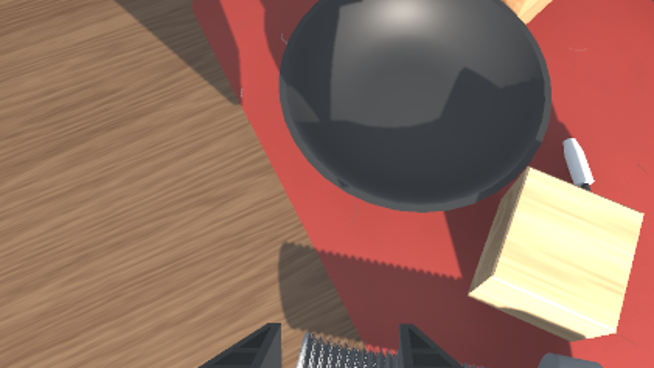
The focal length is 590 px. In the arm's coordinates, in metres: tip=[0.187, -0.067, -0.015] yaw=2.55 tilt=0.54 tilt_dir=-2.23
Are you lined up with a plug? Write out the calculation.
Plug: pixel (577, 163)
Spot straight below the gripper: (342, 359)
Gap right in the picture ≈ 0.104 m
Gap up in the picture ≈ 0.086 m
Picture right, in the arm's axes = (cos(yaw), sin(yaw)) = (cos(2.55), sin(2.55)) = (-0.830, 0.558)
Picture up, in the arm's axes = (-sin(yaw), cos(yaw)) = (-0.558, -0.830)
Move = gap right × picture right + gap up × picture up = 0.104 × (-0.830, 0.558) + 0.086 × (-0.558, -0.830) = (-0.134, -0.013) m
Goal = tip + move = (0.187, -0.067) + (-0.134, -0.013) = (0.053, -0.080) m
Length of the move = √((-0.134)² + (-0.013)²) = 0.135 m
Lined up (within 0.02 m)? 0.135 ≥ 0.02, so no
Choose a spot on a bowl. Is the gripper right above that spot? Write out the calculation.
Bowl: pixel (415, 90)
Spot straight below the gripper: (342, 359)
Gap right in the picture ≈ 0.031 m
Gap up in the picture ≈ 0.122 m
Picture right, in the arm's axes = (cos(yaw), sin(yaw)) = (cos(2.55), sin(2.55)) = (-0.830, 0.558)
Picture up, in the arm's axes = (-sin(yaw), cos(yaw)) = (-0.558, -0.830)
Move = gap right × picture right + gap up × picture up = 0.031 × (-0.830, 0.558) + 0.122 × (-0.558, -0.830) = (-0.094, -0.084) m
Goal = tip + move = (0.187, -0.067) + (-0.094, -0.084) = (0.093, -0.151) m
Length of the move = √((-0.094)² + (-0.084)²) = 0.126 m
Lined up (within 0.02 m)? 0.126 ≥ 0.02, so no
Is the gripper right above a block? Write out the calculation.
Block: pixel (558, 256)
Spot straight below the gripper: (342, 359)
Gap right in the picture ≈ 0.077 m
Gap up in the picture ≈ 0.035 m
Picture right, in the arm's axes = (cos(yaw), sin(yaw)) = (cos(2.55), sin(2.55)) = (-0.830, 0.558)
Picture up, in the arm's axes = (-sin(yaw), cos(yaw)) = (-0.558, -0.830)
Move = gap right × picture right + gap up × picture up = 0.077 × (-0.830, 0.558) + 0.035 × (-0.558, -0.830) = (-0.083, 0.014) m
Goal = tip + move = (0.187, -0.067) + (-0.083, 0.014) = (0.104, -0.053) m
Length of the move = √((-0.083)² + 0.014²) = 0.084 m
Lined up (within 0.02 m)? 0.084 ≥ 0.02, so no
